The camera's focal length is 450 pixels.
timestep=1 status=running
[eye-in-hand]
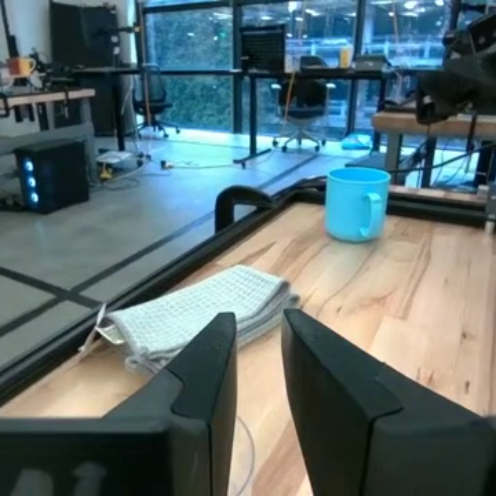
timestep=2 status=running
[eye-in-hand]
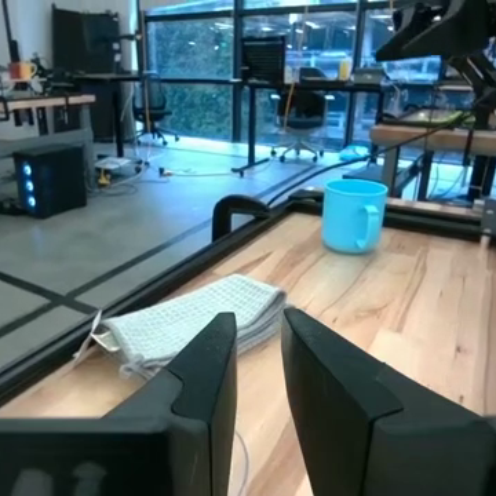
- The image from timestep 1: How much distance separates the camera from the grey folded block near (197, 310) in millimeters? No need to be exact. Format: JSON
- {"result_mm": 433}
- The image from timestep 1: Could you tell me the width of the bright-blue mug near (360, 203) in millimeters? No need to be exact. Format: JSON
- {"result_mm": 80}
